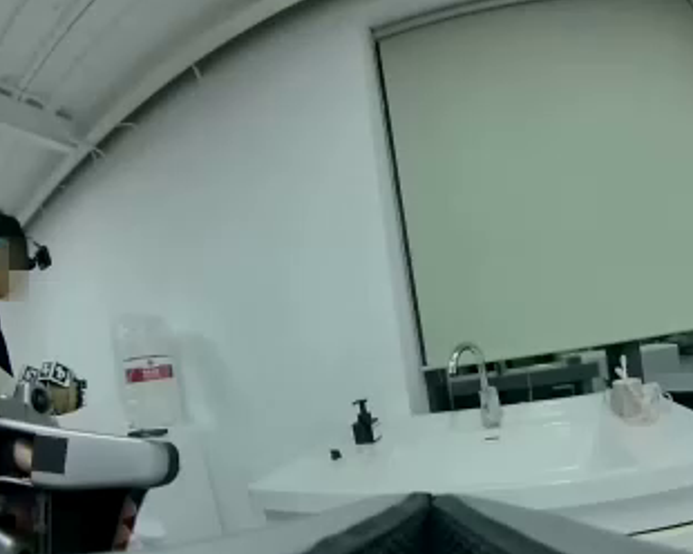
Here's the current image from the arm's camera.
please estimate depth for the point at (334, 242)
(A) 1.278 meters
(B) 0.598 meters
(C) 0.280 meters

A

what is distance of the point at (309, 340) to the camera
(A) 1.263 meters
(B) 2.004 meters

A

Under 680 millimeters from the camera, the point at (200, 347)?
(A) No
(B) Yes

A

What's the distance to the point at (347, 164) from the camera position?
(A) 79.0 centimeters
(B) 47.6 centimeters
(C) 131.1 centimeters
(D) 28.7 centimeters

C

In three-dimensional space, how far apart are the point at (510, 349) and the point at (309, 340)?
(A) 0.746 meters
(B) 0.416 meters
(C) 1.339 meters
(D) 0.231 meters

A

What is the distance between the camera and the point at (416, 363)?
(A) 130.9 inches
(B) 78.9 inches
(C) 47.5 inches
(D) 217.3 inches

C

